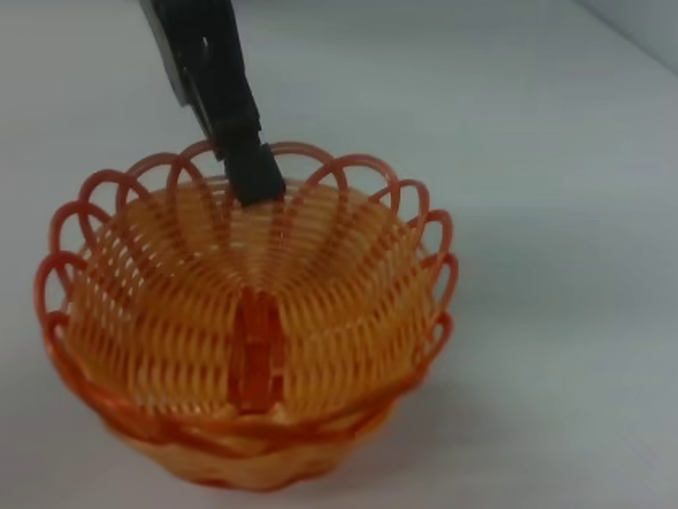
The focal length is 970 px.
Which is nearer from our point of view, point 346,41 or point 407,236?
point 407,236

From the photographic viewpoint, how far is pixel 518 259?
0.46 m

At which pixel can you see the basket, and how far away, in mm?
(252, 338), 356 mm

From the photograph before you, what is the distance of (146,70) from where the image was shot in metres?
0.64

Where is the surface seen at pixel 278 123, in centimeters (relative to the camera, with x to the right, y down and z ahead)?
(-3.5, -7.6, 57.6)

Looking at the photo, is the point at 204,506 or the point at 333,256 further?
the point at 333,256

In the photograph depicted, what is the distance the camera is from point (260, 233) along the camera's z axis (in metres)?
0.37

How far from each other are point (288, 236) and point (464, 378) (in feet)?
0.29

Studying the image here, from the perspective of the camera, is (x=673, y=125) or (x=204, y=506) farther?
(x=673, y=125)

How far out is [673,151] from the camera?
56.8cm

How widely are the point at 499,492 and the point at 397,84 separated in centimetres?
36.5

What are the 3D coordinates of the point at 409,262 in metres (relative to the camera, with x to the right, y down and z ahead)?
(0.025, 0.003, 0.350)

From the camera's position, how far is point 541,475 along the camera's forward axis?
1.096 feet

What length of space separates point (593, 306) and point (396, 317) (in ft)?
0.40

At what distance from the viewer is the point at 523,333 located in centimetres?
40.6

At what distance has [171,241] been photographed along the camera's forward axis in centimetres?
36.4

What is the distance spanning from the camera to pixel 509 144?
56.5 centimetres

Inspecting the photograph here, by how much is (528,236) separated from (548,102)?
0.18 meters
